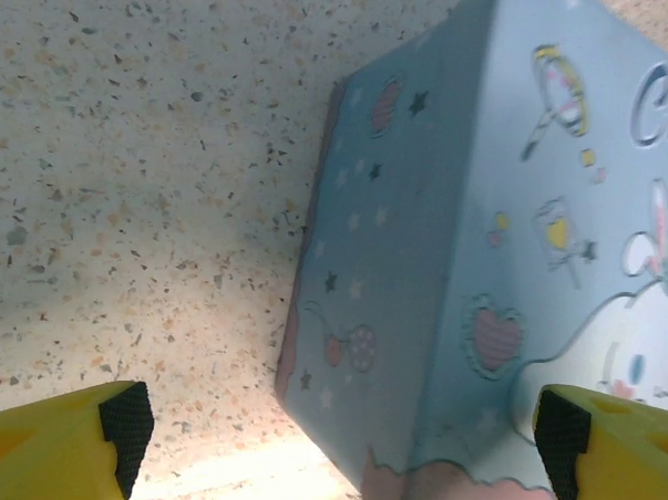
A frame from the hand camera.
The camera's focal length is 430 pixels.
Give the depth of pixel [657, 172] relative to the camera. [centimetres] Looks like 11 cm.
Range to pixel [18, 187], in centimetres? Close to 11 cm.
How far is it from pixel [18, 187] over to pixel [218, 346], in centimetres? Just about 7 cm.
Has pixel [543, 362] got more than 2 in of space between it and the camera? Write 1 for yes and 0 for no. 1
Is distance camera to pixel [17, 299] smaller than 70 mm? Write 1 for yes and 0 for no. 0
